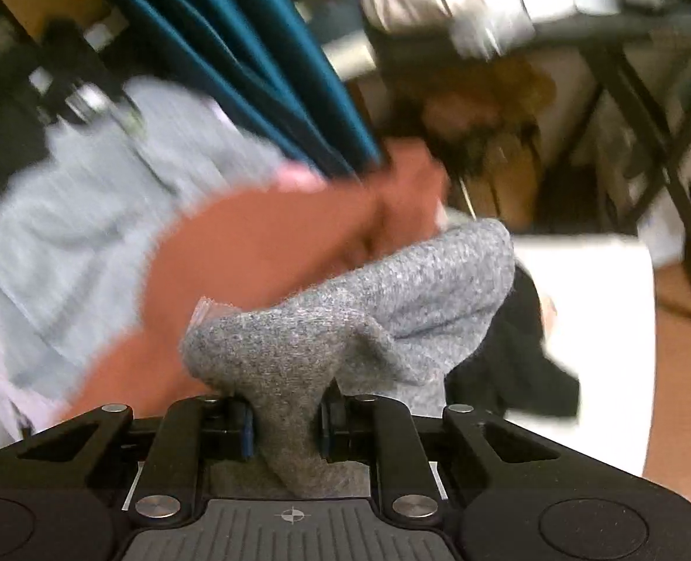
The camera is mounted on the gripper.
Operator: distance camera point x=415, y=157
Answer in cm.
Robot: approx. 36.9 centimetres
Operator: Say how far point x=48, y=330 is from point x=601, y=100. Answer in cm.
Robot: approx. 113.6 centimetres
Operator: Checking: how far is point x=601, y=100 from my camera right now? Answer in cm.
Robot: approx. 86.3 centimetres
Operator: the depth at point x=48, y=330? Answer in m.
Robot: approx. 0.348 metres
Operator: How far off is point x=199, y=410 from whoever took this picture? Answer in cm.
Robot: approx. 8.7 centimetres
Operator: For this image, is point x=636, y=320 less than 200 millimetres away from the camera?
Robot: no
